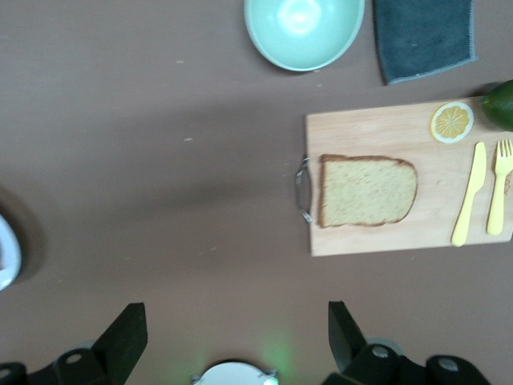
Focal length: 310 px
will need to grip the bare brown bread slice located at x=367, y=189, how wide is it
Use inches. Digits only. 5.9
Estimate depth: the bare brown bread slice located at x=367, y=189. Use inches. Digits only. 19.0
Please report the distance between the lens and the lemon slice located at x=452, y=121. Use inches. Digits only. 17.2
